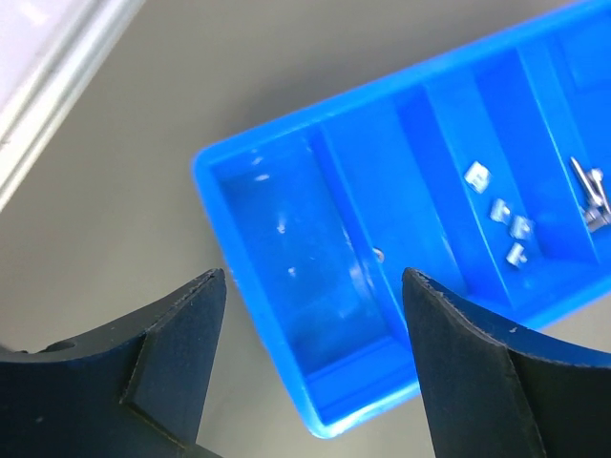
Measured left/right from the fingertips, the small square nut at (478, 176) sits six inches right.
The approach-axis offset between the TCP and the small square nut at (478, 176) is seven inches.
